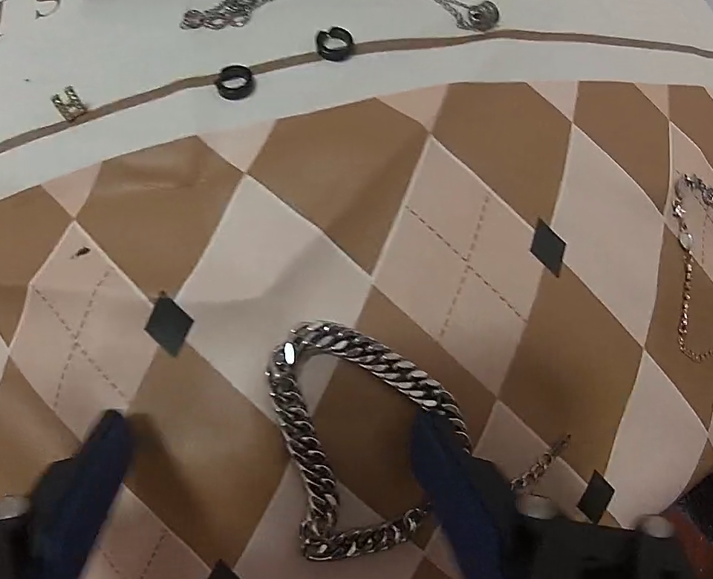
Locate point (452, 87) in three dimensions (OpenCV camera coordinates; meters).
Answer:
(0.036, -0.069, 0.145)

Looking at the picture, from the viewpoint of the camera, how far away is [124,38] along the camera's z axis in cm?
14.1

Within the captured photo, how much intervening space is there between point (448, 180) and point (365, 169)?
26 mm

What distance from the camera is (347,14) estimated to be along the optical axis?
0.487 feet

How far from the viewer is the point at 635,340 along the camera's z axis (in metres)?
0.136

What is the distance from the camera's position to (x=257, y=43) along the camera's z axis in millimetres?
143

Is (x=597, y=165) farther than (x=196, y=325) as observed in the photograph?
Yes

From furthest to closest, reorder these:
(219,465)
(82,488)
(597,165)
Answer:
(597,165) > (219,465) > (82,488)

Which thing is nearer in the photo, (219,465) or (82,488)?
(82,488)

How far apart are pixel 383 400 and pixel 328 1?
0.143 metres

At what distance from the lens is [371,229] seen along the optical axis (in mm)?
133

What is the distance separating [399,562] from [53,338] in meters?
0.127

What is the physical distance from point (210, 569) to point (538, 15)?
0.237 metres

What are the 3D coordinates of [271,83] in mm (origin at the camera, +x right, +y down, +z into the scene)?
(-26, -69, 140)

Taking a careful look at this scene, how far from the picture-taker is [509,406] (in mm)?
128

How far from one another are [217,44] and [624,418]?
192mm

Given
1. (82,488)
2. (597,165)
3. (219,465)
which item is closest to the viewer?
(82,488)

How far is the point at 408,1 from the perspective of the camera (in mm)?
152

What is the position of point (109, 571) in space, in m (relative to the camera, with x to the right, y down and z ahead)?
(-0.073, 0.091, 0.108)

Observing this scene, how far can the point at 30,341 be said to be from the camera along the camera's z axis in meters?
0.118

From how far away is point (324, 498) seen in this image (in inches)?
4.65

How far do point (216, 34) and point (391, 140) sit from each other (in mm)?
76

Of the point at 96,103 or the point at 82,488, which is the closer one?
the point at 82,488
